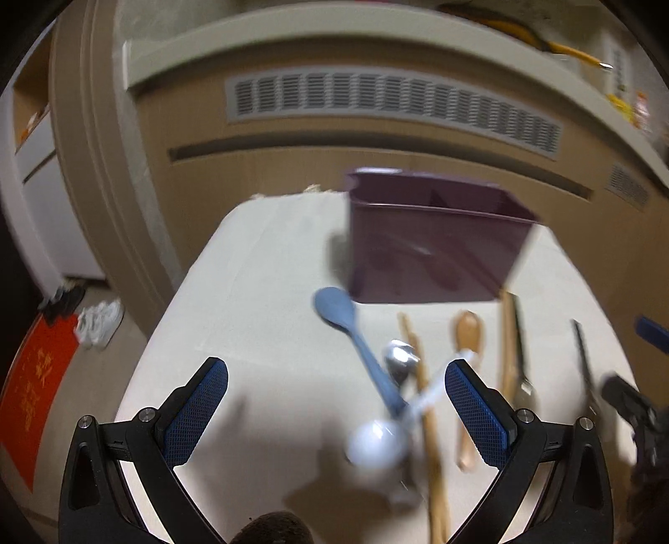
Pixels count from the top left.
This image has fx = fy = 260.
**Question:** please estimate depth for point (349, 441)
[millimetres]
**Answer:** Roughly 151 millimetres

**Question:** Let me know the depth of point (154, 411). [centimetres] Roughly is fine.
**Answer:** Roughly 6 centimetres

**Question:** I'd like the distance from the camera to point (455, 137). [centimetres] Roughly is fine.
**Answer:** Roughly 33 centimetres

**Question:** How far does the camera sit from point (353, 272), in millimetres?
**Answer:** Roughly 226 millimetres

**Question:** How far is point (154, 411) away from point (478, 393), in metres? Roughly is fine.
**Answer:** Roughly 0.11 metres

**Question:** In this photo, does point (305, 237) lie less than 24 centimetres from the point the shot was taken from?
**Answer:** No

